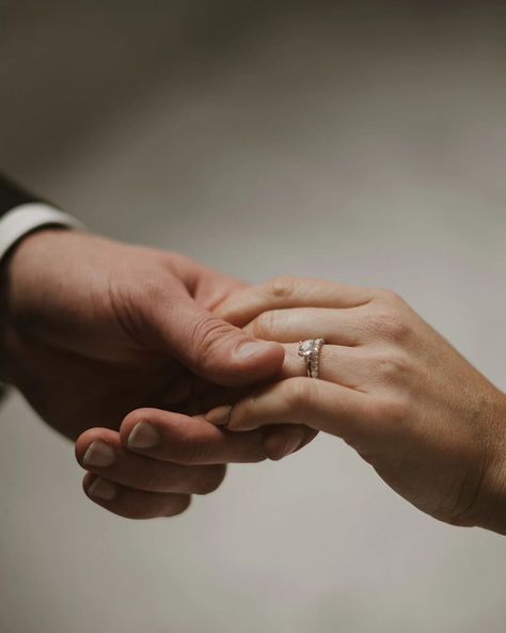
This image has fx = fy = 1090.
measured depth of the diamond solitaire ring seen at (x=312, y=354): 54.0 cm
